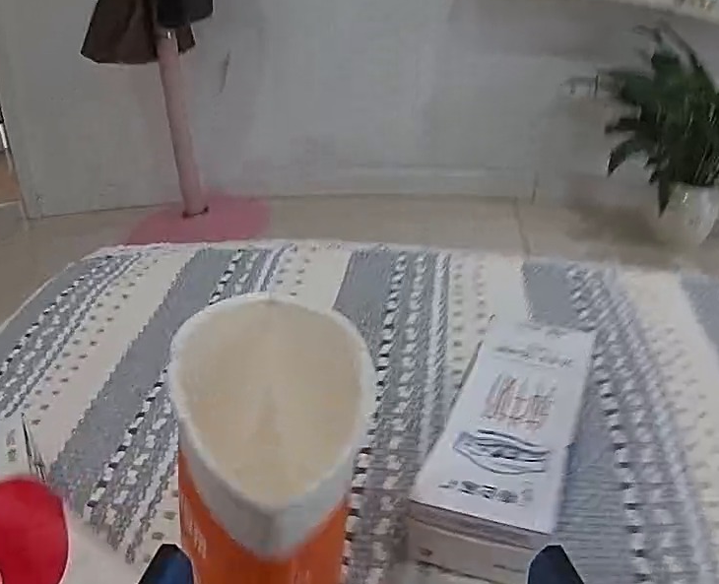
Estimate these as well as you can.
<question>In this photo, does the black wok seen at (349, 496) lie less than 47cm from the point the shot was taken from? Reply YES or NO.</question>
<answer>Black wok not visible.</answer>
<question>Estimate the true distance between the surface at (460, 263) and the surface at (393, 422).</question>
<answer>Approx. 17.2cm.</answer>
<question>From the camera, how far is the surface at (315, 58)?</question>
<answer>Approx. 152.1cm.</answer>
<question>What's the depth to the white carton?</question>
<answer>Approx. 22.7cm.</answer>
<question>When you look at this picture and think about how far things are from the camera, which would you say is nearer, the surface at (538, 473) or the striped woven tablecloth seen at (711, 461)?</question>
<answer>The surface at (538, 473).</answer>
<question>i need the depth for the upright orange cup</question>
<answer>Approx. 10.8cm.</answer>
